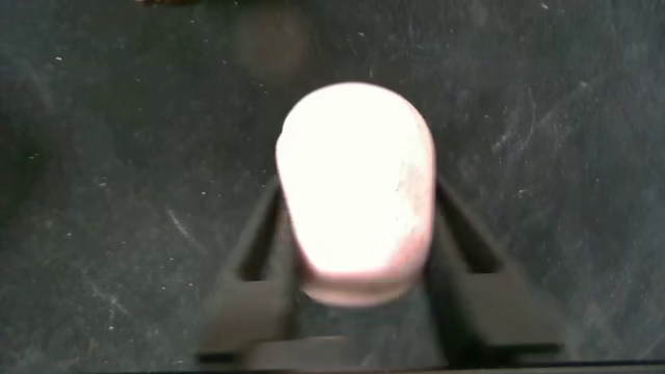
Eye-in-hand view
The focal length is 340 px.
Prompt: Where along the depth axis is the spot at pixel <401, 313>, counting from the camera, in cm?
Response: 17.5 centimetres

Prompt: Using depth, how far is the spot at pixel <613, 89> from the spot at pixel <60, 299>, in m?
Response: 0.299 metres

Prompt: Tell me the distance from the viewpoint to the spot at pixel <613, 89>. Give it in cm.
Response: 19.2 centimetres

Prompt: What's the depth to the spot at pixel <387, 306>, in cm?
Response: 17.2 centimetres

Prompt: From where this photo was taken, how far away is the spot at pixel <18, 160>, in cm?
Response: 12.7 centimetres

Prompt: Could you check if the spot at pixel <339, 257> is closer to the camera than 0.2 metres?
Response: Yep

